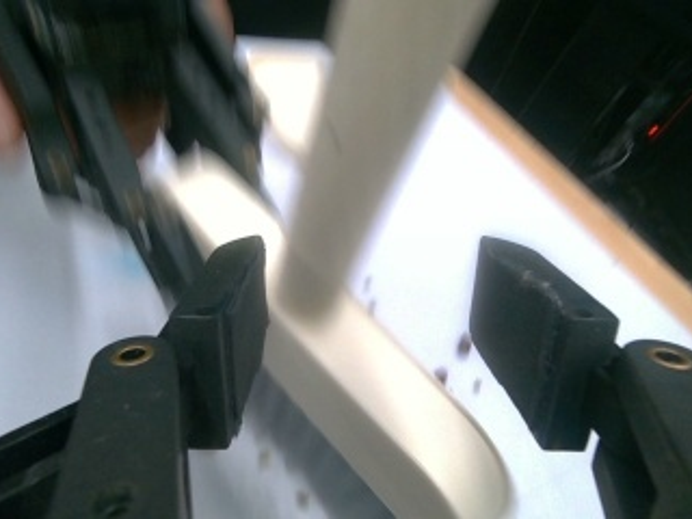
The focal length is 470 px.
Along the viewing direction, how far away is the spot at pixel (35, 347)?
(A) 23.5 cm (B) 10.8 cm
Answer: (A)
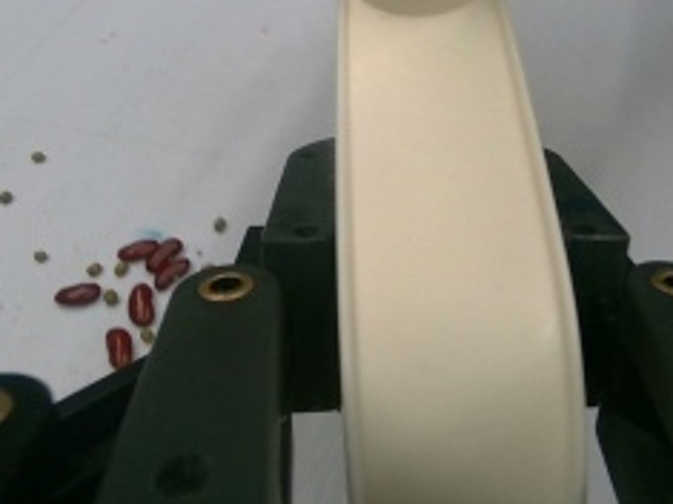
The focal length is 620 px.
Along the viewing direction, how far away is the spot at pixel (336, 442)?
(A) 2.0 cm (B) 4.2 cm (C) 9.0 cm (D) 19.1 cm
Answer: (D)
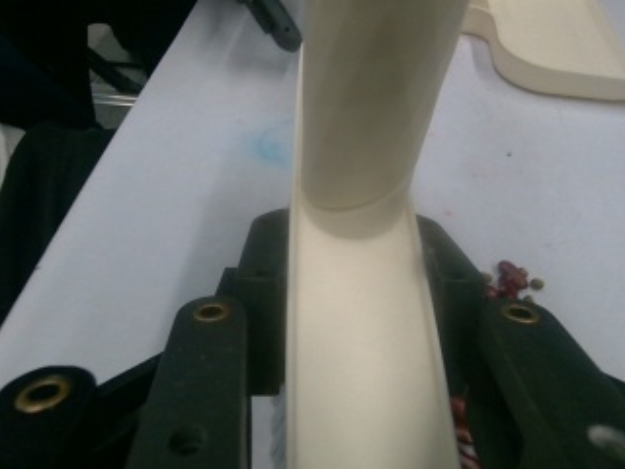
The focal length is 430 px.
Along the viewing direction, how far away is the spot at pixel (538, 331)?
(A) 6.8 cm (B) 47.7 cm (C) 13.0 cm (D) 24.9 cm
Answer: (A)
